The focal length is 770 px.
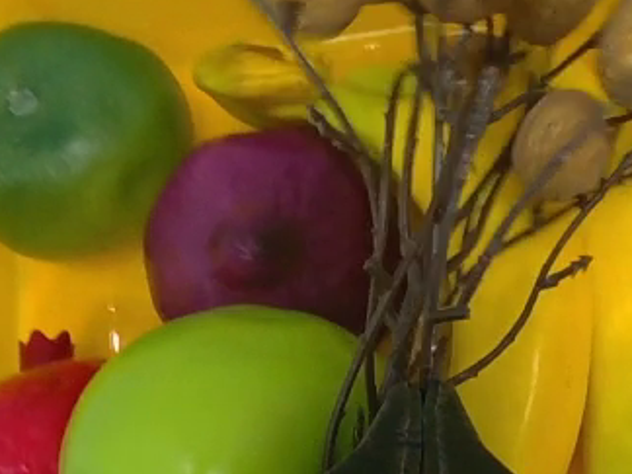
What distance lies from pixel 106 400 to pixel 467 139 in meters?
0.090

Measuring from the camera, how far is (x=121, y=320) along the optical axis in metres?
0.272

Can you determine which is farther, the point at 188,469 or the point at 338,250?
the point at 338,250

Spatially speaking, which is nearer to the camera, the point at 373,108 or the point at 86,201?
the point at 373,108

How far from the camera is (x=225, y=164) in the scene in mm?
221

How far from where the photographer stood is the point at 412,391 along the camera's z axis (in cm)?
13.6

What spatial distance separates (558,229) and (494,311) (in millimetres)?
27

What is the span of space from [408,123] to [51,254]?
4.74 inches

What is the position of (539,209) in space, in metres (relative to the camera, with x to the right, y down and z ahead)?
(0.054, -0.007, 0.182)

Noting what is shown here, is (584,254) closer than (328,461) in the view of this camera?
No

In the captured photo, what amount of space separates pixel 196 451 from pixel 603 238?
0.372 ft

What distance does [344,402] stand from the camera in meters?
0.147

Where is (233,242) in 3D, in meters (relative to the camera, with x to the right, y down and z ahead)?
(-0.021, 0.002, 0.206)

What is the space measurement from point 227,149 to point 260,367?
8.9cm

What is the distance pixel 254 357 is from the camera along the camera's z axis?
0.155m

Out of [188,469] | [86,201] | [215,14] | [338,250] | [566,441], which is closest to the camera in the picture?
[188,469]

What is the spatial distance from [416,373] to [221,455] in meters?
0.040

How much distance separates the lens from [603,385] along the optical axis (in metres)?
0.182

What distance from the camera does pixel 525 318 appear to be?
0.175m

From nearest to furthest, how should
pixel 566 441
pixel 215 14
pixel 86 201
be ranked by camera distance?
1. pixel 566 441
2. pixel 86 201
3. pixel 215 14

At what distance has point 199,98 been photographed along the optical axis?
0.278 metres

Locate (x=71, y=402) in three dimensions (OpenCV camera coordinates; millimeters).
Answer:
(-61, 42, 199)

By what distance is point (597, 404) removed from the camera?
183 mm
